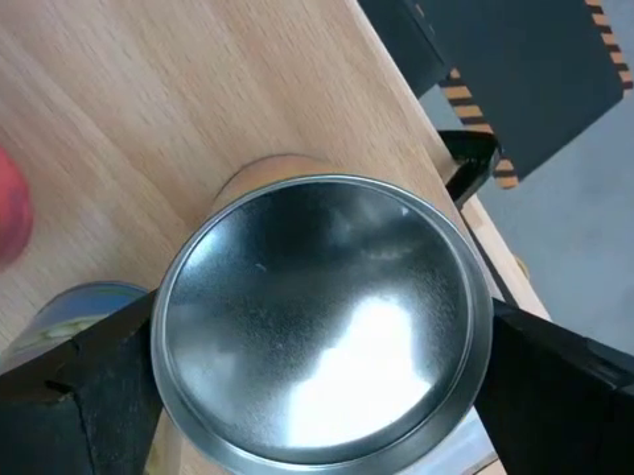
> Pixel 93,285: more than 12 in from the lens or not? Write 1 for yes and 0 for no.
0
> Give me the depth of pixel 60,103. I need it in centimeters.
15.6 cm
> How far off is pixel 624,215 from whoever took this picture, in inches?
59.1 in
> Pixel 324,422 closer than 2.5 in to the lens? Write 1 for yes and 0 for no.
0
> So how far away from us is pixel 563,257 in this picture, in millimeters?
1479 mm
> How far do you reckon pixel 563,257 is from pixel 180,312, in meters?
1.627 m
